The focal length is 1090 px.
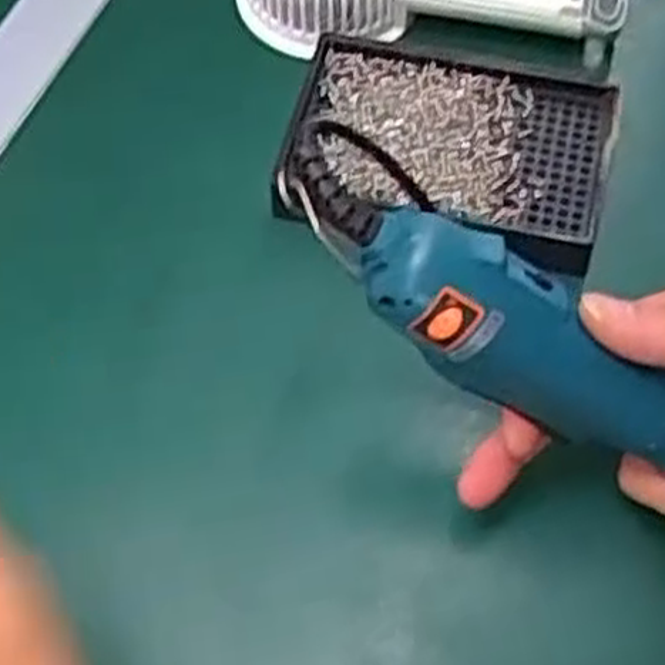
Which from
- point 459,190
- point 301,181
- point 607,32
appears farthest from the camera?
point 607,32

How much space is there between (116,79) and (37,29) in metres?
0.064

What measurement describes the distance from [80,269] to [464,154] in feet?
0.610

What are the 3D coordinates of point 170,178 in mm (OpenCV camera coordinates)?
(-77, -73, 519)

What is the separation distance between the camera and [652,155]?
538 millimetres

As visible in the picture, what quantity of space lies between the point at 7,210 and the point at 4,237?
0.013m

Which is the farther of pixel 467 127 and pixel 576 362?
pixel 467 127

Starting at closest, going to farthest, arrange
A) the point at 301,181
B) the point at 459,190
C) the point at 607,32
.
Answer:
the point at 301,181 < the point at 459,190 < the point at 607,32

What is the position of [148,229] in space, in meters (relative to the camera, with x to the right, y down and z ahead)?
(-0.086, -0.048, 0.513)

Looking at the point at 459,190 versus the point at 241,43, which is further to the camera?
the point at 241,43

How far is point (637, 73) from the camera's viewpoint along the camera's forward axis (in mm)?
545

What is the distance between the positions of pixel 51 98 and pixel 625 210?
280 millimetres

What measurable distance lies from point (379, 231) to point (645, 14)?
0.295m

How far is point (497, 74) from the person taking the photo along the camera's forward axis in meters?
0.487

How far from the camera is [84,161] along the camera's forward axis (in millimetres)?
512

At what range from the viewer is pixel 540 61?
0.508 meters

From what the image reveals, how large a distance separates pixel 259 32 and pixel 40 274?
0.155 metres

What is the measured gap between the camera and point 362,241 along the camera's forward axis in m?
0.327

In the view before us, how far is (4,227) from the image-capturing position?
1.604 ft

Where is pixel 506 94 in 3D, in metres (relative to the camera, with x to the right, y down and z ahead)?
(0.077, -0.106, 0.483)

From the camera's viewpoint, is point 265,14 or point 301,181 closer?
point 301,181

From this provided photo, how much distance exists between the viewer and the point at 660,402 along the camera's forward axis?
1.138ft

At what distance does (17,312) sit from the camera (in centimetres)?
50.7
